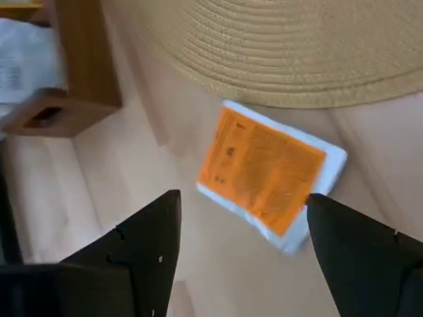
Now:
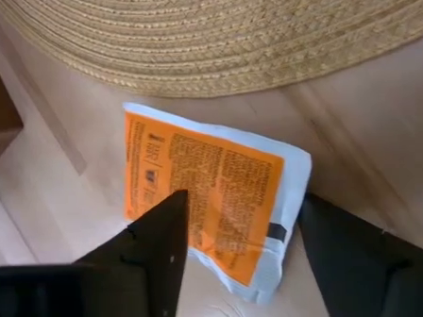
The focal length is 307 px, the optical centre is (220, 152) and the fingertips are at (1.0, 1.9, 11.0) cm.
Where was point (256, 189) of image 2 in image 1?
[304, 170]
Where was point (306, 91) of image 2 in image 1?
[339, 113]
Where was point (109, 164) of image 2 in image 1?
[187, 141]
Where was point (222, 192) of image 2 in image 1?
[279, 170]
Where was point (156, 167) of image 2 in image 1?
[236, 146]
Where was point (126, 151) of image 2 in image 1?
[215, 132]
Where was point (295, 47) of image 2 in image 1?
[337, 87]
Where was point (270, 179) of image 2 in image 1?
[315, 165]
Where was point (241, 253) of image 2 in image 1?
[282, 214]
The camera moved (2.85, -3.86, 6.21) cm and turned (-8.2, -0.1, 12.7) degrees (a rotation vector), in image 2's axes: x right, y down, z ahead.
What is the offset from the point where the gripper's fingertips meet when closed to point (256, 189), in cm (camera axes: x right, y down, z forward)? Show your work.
In image 1: (304, 170)
Lens distortion: small
Corrected for the turn = (304, 170) rotated by (8.2, 0.1, -12.7) degrees = (302, 107)
Disparity in y = 107 - 189 = -82 px
Pixels from centre = 107 - 152 = -45 px
Depth = (focal length * move down - pixels from centre * move ahead) / disparity = (307 * (-3.86) - (-45) * 6.21) / (-82) = (-1185.02 - (-279.45)) / (-82) = -905.57 / (-82) = 11.0 cm
Right of the camera = (x - centre x) * depth / focal length = (256 - 220) * 11.0 / 307 = 1.3 cm
Down from the camera = (y - centre y) * depth / focal length = (189 - 152) * 11.0 / 307 = 1.3 cm
From the fingertips = (right, down, depth) - fingertips = (1.3, 1.3, 11.0) - (1.0, 1.9, 11.0) = (0.3, -0.6, 0.0) cm
Would the fingertips close on that exact spot? yes
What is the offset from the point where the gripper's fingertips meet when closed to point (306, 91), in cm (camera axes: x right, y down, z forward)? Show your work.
In image 1: (339, 113)
Lens distortion: small
Corrected for the turn = (339, 113) rotated by (8.2, 0.1, -12.7) degrees = (327, 41)
Disparity in y = 41 - 91 = -50 px
Pixels from centre = 41 - 152 = -111 px
Depth = (focal length * move down - pixels from centre * move ahead) / disparity = (307 * (-3.86) - (-111) * 6.21) / (-50) = (-1185.02 - (-689.31)) / (-50) = -495.71 / (-50) = 9.9 cm
Right of the camera = (x - centre x) * depth / focal length = (306 - 220) * 9.9 / 307 = 2.8 cm
Down from the camera = (y - centre y) * depth / focal length = (91 - 152) * 9.9 / 307 = -2.0 cm
From the fingertips = (right, down, depth) - fingertips = (2.8, -2.0, 9.9) - (1.0, 1.9, 11.0) = (1.8, -3.9, -1.1) cm
Would the fingertips close on that exact spot? no
